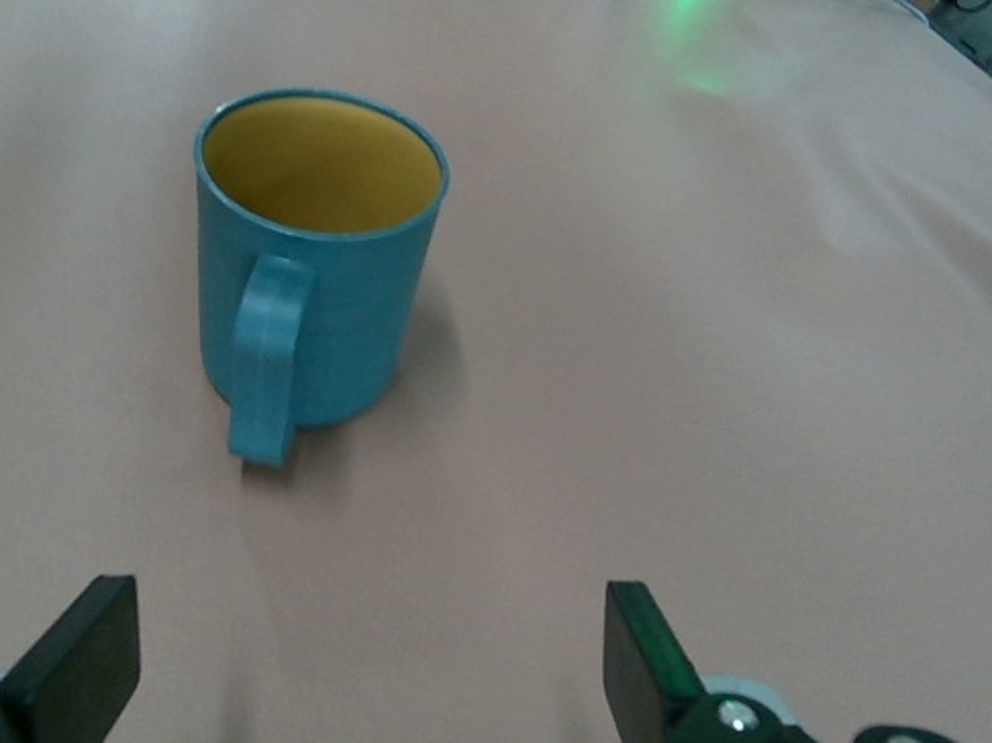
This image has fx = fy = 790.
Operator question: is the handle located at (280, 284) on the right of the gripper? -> No
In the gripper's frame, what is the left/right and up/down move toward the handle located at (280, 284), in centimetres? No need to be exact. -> 3 centimetres to the left / 6 centimetres up
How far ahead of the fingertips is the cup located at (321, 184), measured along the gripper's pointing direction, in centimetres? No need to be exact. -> 14 centimetres
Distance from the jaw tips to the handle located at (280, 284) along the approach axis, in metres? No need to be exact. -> 0.06 metres
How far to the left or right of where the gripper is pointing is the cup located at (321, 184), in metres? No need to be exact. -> 0.03 metres to the left
